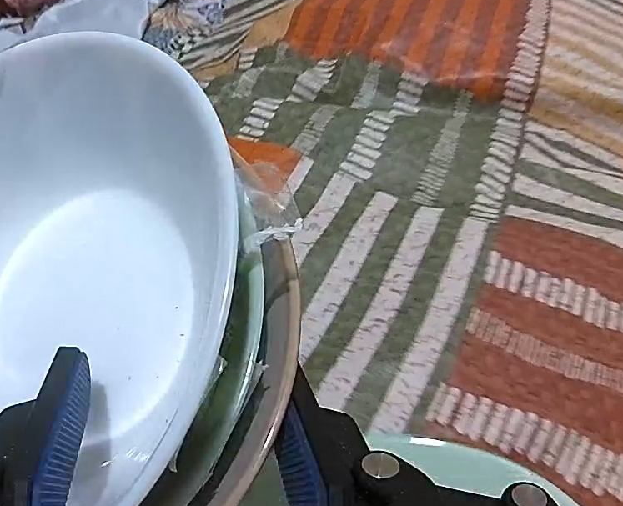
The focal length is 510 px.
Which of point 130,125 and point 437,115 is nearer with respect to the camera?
point 130,125

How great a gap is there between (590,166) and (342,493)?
266mm

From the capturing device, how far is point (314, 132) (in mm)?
282

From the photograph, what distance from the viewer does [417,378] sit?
0.193 meters

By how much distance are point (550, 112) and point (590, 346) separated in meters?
0.168

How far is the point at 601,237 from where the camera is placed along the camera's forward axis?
0.758ft

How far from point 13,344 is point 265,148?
17.6 cm

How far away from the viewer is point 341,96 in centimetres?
32.2

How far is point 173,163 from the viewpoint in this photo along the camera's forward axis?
128 mm

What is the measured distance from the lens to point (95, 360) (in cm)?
12.8

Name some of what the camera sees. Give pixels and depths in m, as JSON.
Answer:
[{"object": "patchwork quilt", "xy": [562, 122], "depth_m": 0.297}, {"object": "white bowl", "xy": [37, 238], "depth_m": 0.148}]

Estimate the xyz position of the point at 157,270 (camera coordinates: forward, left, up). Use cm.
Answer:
(13.3, 4.1, -0.5)

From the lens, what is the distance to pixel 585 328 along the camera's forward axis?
20.0 centimetres

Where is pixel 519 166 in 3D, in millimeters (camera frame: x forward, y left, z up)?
(269, -118, 46)

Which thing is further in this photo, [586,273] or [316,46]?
[316,46]

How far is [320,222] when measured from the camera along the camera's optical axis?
0.814 ft

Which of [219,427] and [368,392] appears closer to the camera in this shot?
[219,427]

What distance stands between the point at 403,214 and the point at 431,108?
98 mm
